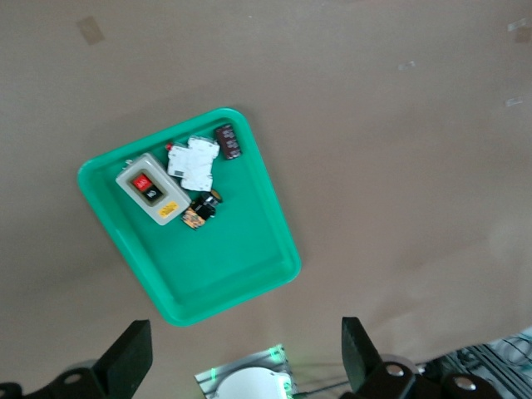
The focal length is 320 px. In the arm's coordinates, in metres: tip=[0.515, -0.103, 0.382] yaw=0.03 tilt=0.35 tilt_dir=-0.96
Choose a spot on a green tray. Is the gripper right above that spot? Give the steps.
Green tray: at (202, 272)
Going straight down, the gripper lands at: (215, 160)
Gap right in the image ≈ -0.038 m
Gap up in the image ≈ -0.212 m
Image right, in the arm's axes = (cos(yaw), sin(yaw)) = (cos(0.03), sin(0.03)) = (1.000, 0.030)
Image up, in the arm's axes = (-sin(yaw), cos(yaw)) = (-0.030, 1.000)
Move = gap right × image right + gap up × image up = -0.038 × (1.000, 0.030) + (-0.212) × (-0.030, 1.000) = (-0.032, -0.213) m
Target = tip + move = (0.515, -0.103) + (-0.032, -0.213) = (0.483, -0.316) m
Distance to move = √((-0.032)² + (-0.213)²) = 0.215 m
Lined up (within 0.02 m)? 0.215 ≥ 0.02, so no
